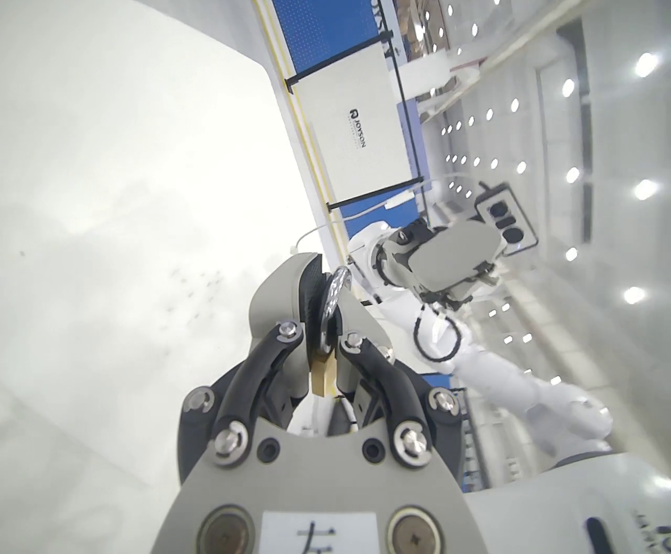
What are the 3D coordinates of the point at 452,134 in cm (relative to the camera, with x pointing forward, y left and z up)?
(679.3, -350.6, 398.6)

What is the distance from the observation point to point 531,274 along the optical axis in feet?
21.313

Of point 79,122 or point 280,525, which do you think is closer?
point 280,525

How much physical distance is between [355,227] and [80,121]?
3432 millimetres

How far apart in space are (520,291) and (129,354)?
27.658ft

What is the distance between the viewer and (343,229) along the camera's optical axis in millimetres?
3595

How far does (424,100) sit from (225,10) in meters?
6.423

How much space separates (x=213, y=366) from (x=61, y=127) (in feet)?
0.865

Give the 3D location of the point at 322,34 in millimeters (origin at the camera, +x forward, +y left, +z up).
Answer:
(2581, 43, 2644)

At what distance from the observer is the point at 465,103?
6.242m

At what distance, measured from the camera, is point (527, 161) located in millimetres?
5772

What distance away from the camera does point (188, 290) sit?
27.8 cm

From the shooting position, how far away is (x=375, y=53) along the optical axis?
2.543 m

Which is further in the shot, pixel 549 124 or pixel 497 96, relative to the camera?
pixel 497 96

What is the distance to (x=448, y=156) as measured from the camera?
7118 millimetres

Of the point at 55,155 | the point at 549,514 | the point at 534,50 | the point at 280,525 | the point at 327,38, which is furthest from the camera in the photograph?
the point at 534,50

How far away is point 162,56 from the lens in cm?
29.1

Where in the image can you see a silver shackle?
[329,304]
